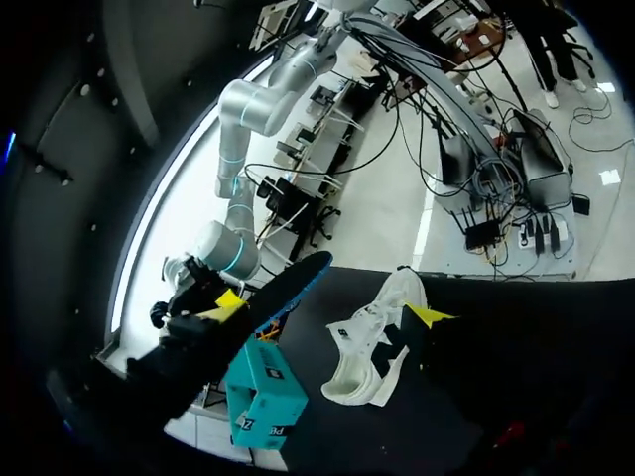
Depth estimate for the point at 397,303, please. 12.9 inches
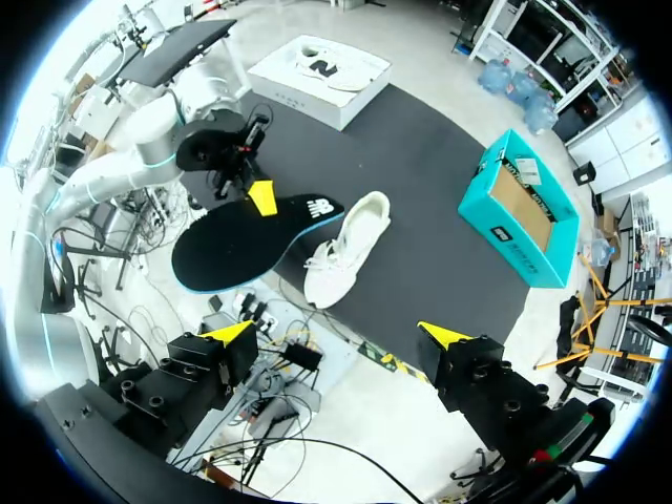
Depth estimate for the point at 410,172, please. 22.2 inches
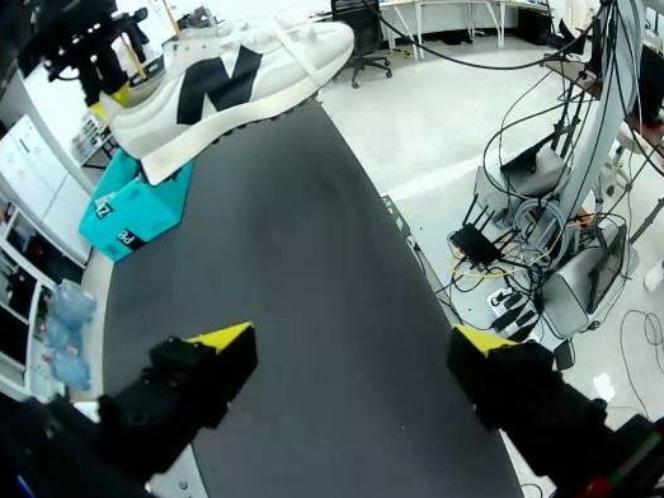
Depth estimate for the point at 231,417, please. 11.8 inches
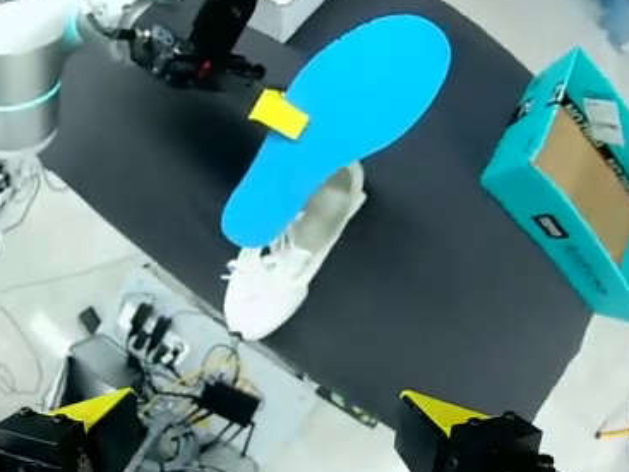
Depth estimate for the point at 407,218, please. 21.9 inches
